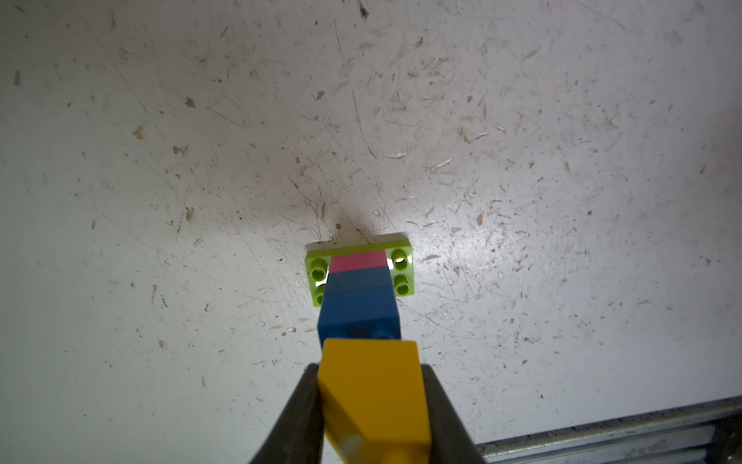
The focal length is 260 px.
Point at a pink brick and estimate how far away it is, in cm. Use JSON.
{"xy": [358, 261], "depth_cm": 14.1}
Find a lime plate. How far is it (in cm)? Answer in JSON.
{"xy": [401, 257], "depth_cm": 15.2}
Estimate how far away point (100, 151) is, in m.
0.134
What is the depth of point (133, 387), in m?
0.186
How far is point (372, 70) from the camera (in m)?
0.128
